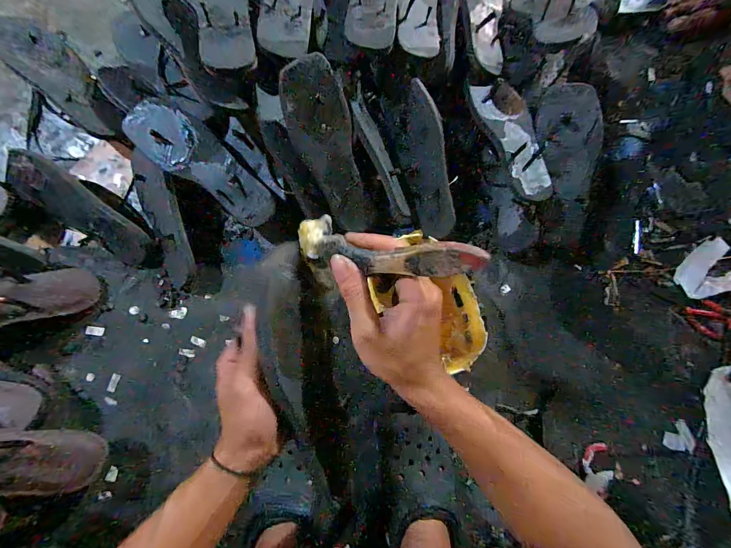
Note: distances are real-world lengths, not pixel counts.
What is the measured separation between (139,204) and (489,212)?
1.834 ft

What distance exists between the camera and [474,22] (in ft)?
1.631

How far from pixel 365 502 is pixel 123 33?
0.741m

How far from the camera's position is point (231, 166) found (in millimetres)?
475

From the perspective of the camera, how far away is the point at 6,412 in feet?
1.308

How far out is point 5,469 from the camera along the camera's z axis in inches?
14.93

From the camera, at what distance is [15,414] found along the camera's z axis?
0.403 m

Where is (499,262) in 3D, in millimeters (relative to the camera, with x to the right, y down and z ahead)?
(220, -19, 535)

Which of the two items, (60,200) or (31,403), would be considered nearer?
(31,403)

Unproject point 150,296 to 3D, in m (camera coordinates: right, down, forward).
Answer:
(-0.331, 0.035, 0.503)

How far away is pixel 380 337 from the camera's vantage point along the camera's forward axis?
0.242 meters

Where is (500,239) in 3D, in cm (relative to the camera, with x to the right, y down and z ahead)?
(21.7, -5.5, 52.4)

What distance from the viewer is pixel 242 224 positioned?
1.614ft

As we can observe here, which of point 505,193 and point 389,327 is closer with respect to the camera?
point 389,327

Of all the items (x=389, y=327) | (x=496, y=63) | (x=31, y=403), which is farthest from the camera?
(x=496, y=63)

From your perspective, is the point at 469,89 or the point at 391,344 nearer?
the point at 391,344

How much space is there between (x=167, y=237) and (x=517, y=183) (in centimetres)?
51.5

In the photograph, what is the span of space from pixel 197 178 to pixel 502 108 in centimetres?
46.3

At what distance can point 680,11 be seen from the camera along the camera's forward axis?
621 mm

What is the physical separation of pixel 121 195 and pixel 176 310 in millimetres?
218

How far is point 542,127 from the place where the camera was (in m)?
0.491

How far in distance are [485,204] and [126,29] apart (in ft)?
2.110

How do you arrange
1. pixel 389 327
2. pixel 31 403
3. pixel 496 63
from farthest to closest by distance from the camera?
pixel 496 63 > pixel 31 403 > pixel 389 327
